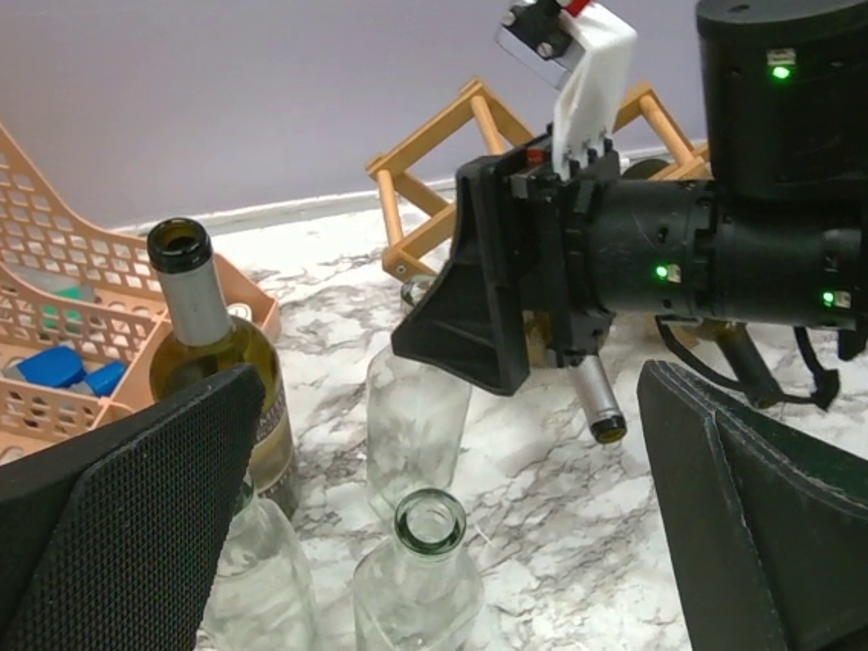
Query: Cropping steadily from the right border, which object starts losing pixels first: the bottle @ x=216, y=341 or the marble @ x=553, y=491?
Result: The marble
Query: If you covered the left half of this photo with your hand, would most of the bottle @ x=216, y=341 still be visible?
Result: No
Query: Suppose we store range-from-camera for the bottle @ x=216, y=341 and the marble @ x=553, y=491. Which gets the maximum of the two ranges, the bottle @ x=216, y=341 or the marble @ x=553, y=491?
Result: The marble
